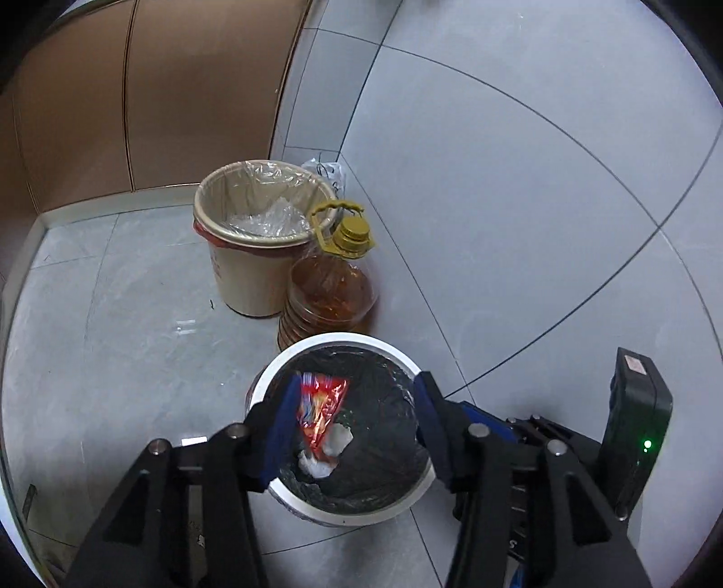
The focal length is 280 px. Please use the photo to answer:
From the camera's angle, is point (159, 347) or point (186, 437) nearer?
point (186, 437)

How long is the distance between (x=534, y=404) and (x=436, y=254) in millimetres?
234

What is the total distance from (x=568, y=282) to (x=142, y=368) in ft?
2.377

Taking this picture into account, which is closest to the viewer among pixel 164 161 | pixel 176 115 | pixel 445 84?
pixel 445 84

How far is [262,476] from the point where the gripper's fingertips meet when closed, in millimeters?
72

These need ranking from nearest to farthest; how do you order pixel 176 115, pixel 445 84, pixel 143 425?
pixel 445 84, pixel 143 425, pixel 176 115

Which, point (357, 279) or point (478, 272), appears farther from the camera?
point (357, 279)

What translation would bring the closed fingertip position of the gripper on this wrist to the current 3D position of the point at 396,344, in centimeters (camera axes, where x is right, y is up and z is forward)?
(6.7, -3.5, 35.2)

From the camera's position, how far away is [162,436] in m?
0.400

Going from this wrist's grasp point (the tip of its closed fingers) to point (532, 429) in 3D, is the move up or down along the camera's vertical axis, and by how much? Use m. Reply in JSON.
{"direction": "down", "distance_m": 0.058}

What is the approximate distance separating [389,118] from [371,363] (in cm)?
42.1

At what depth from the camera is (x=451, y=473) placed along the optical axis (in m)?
0.066

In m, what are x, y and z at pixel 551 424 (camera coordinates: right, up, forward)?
(0.157, -0.097, 0.169)

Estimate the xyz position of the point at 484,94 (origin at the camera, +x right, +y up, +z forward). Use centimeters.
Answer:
(15.2, 25.4, 23.8)

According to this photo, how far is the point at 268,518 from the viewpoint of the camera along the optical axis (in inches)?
15.23

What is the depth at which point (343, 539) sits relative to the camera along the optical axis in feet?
1.291

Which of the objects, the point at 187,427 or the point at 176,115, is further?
the point at 176,115

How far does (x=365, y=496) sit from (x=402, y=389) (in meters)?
0.160

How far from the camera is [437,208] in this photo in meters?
0.353

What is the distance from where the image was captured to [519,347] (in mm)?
260

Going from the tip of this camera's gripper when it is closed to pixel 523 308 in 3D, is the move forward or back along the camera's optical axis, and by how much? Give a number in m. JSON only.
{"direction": "forward", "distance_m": 0.122}

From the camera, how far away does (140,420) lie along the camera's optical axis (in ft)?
1.299

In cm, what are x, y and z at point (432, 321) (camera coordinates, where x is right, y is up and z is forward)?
(10.7, -2.4, 39.0)

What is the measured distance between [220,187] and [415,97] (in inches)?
15.88

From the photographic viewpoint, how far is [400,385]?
380 mm

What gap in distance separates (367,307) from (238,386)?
316 millimetres

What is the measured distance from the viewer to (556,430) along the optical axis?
0.161 m
